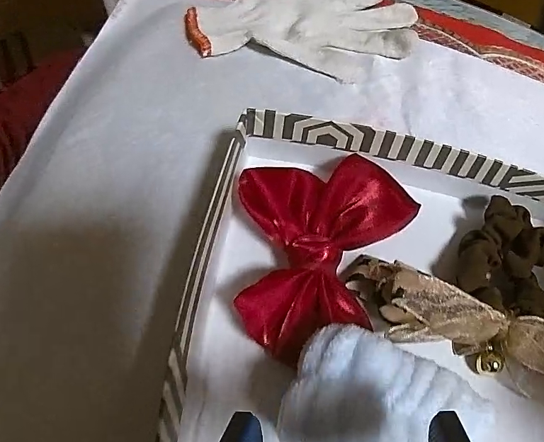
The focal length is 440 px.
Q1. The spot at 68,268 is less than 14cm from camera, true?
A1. no

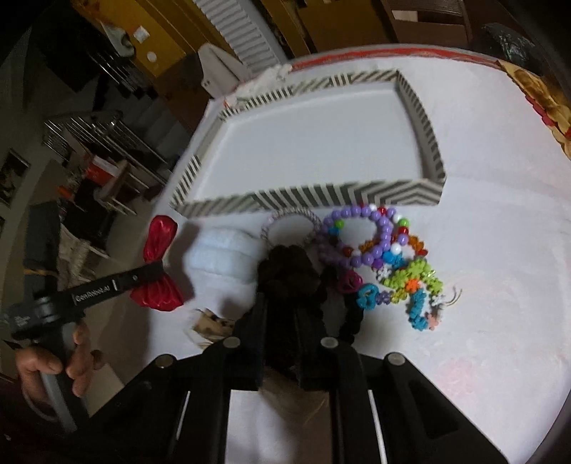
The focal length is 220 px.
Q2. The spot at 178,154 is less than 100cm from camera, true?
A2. no

